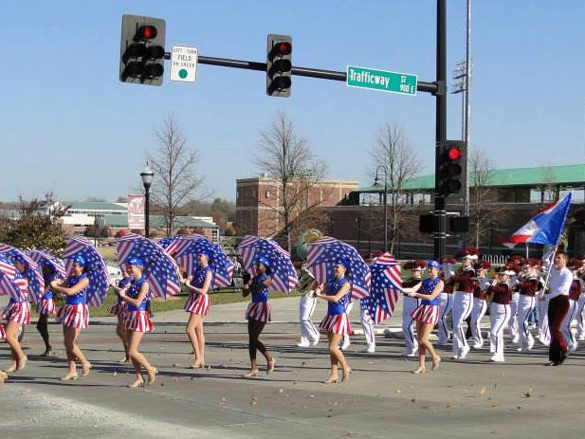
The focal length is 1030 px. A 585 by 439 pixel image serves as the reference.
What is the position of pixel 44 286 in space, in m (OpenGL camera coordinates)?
(-3.83, -1.04, -15.90)

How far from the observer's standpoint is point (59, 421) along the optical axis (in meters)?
10.5

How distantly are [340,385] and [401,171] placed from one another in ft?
164

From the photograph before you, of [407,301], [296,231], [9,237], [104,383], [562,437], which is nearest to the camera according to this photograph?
[562,437]

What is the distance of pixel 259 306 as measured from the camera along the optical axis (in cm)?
1437

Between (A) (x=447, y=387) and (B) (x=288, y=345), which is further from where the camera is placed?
(B) (x=288, y=345)

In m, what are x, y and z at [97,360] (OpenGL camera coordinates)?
(-3.10, -2.24, -16.35)

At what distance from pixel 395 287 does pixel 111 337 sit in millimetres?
8365

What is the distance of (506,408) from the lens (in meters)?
11.5

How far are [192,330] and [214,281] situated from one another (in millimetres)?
957

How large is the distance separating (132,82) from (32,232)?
17.2 meters

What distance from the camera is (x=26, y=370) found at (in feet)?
48.9

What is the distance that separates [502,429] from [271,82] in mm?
8509

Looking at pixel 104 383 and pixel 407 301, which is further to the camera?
pixel 407 301

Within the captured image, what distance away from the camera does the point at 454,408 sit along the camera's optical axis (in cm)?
1152

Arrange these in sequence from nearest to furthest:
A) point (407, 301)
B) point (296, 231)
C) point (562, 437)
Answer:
point (562, 437), point (407, 301), point (296, 231)

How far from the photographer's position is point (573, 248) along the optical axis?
79878mm

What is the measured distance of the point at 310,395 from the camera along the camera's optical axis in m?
12.5

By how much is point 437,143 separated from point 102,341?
7609 millimetres

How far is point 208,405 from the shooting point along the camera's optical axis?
11.6 meters

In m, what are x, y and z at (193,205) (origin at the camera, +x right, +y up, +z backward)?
(-4.66, 0.67, -48.70)

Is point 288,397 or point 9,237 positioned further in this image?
point 9,237

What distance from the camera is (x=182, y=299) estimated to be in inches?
1367
